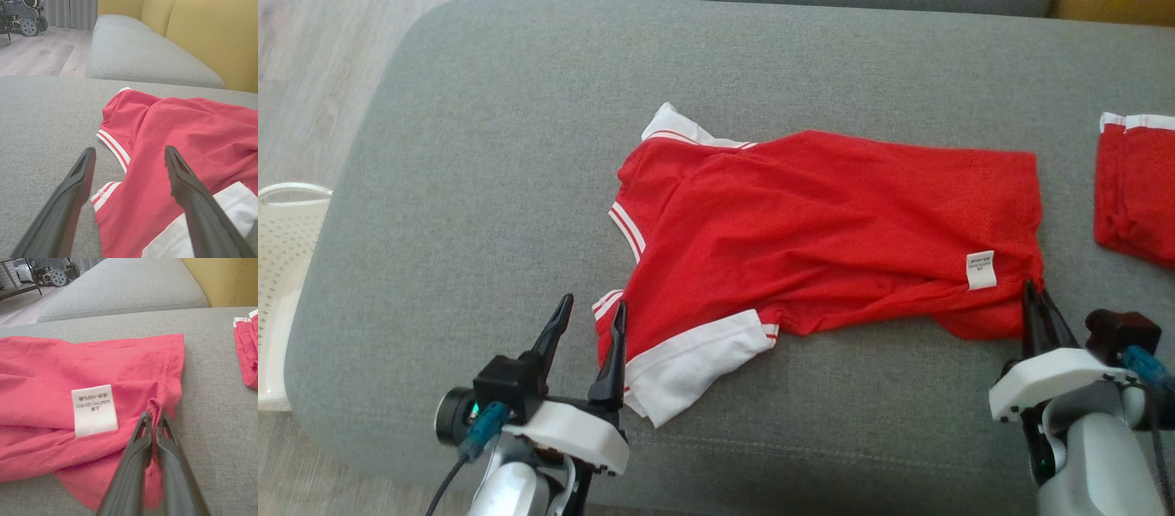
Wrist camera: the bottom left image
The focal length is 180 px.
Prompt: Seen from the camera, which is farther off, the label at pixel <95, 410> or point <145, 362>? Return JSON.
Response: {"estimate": "point <145, 362>"}

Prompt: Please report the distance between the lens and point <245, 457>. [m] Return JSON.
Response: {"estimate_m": 0.113}

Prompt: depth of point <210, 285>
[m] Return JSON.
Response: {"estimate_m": 0.544}

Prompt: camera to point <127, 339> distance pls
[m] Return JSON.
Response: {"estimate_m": 0.231}

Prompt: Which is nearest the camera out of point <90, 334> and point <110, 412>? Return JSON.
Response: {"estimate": "point <110, 412>"}

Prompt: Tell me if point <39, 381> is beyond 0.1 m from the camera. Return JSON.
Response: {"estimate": true}

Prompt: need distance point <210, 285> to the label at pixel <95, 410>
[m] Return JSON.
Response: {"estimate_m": 0.608}

